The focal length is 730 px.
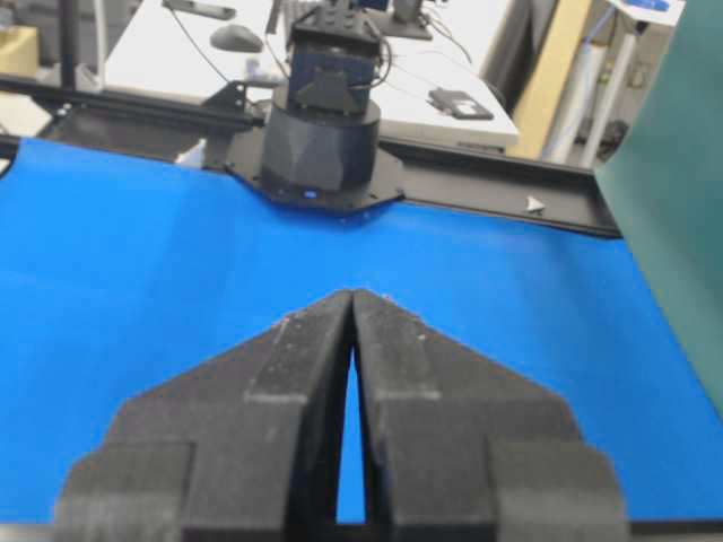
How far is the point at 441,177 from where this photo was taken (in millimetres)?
924

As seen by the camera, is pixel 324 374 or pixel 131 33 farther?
pixel 131 33

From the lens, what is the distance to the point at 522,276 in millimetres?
743

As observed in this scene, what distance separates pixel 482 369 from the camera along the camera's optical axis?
0.341 ft

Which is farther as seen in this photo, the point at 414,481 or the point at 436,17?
the point at 436,17

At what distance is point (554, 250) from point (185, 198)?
1.304ft

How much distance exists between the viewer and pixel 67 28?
0.898 m

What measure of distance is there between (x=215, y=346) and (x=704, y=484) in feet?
1.240

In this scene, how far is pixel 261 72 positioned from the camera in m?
1.138

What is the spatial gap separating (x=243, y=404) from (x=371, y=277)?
0.602 metres

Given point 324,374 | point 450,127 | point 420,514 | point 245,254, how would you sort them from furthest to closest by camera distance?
point 450,127
point 245,254
point 324,374
point 420,514

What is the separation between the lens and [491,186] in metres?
0.929

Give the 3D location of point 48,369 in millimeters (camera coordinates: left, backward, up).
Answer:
(214, -509, -61)

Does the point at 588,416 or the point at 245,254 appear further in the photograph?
the point at 245,254

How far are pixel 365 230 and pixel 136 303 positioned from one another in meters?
0.263

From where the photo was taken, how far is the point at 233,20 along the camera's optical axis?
1370mm

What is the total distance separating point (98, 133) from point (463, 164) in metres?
0.453

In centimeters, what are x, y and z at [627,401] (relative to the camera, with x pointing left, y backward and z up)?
(-22.3, -60.3, -9.9)

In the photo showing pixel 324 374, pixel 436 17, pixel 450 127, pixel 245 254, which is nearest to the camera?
pixel 324 374

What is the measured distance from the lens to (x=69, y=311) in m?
0.566

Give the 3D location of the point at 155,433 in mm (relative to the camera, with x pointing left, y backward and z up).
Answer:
(22, -81, -17)

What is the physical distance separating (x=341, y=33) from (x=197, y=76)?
1.483ft

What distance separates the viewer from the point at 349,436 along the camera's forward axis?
512 millimetres
